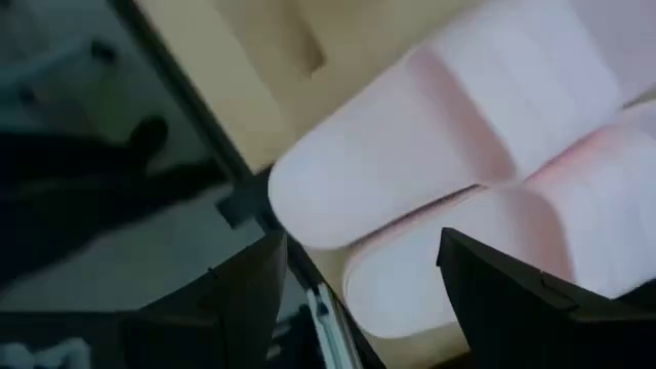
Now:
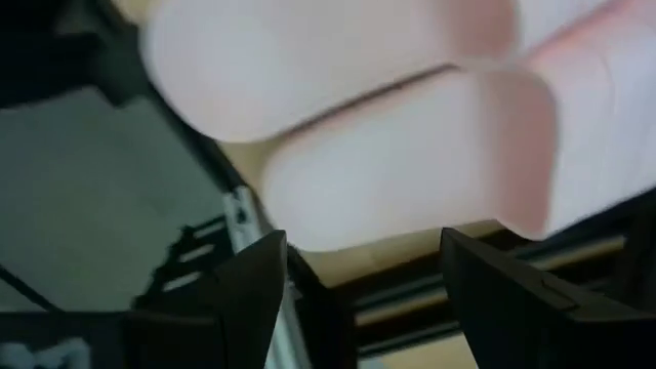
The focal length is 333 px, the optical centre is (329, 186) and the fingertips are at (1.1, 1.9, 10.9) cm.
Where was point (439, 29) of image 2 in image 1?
[466, 162]
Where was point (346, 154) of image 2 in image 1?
[407, 253]
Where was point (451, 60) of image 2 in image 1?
[478, 182]
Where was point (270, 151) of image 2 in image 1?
[347, 254]
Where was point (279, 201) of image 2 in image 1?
[357, 295]
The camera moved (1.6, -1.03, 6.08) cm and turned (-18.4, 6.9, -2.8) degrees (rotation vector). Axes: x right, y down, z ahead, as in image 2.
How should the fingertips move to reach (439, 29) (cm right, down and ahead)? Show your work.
In image 1: (466, 162)
Lens distortion: small
Without the rotation = (466, 162) rotated by (18.4, -6.9, 2.8) degrees = (433, 58)
Shift in y = 58 - 29 = 29 px
Pixels from centre = 58 - 186 = -128 px
Depth = (focal length × move down - pixels from centre × move ahead) / shift = (333 × (-1.03) - (-128) × 6.08) / 29 = (-342.99 - (-778.24)) / 29 = 435.25 / 29 = 15.0 cm
Right of the camera = (x - centre x) × depth / focal length = (439 - 329) × 15.0 / 333 = 5.0 cm
Down from the camera = (y - centre y) × depth / focal length = (29 - 186) × 15.0 / 333 = -7.1 cm
From the fingertips = (right, down, depth) - fingertips = (5.0, -7.1, 15.0) - (1.1, 1.9, 10.9) = (3.9, -9.0, 4.1) cm
Would the fingertips close on that exact spot? no
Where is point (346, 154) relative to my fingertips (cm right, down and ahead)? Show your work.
In image 1: (407, 253)
Lens distortion: small
Without the rotation = (407, 253) rotated by (18.4, -6.9, 2.8) degrees = (364, 147)
Shift in x = 364 - 346 = 18 px
Pixels from centre = 364 - 329 = 35 px
Depth = (focal length × move right - pixels from centre × move ahead) / shift = (333 × 1.6 - 35 × 6.08) / 18 = (532.8 - 212.8) / 18 = 320 / 18 = 17.8 cm
Right of the camera = (x - centre x) × depth / focal length = (346 - 329) × 17.8 / 333 = 0.9 cm
Down from the camera = (y - centre y) × depth / focal length = (154 - 186) × 17.8 / 333 = -1.7 cm
From the fingertips = (right, down, depth) - fingertips = (0.9, -1.7, 17.8) - (1.1, 1.9, 10.9) = (-0.2, -3.6, 6.9) cm
Would the fingertips close on that exact spot? no
